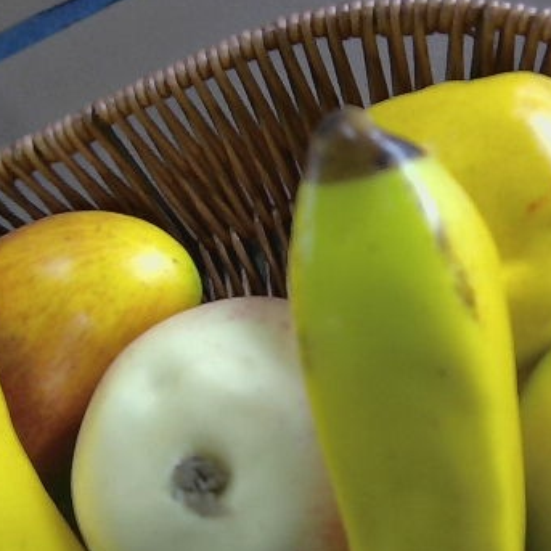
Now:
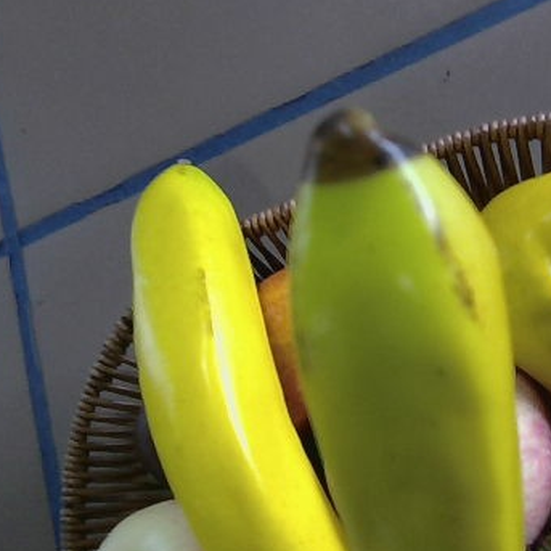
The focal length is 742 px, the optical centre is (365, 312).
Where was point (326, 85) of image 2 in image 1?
out of view
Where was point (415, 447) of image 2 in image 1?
moved
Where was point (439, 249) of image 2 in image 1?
moved
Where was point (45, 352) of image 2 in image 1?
out of view
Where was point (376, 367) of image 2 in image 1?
moved
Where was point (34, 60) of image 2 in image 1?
out of view
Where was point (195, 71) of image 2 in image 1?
out of view
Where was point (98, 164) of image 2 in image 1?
out of view
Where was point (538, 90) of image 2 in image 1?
out of view
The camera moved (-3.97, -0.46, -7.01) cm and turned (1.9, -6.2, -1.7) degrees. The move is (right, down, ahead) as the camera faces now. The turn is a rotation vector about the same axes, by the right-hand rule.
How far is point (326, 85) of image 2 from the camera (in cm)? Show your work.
Match in image 1: out of view, so can't triangulate
Estimated depth: about 34.0 cm
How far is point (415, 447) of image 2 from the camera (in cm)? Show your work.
Match in image 1: it moved, so can't triangulate
Estimated depth: about 9.9 cm
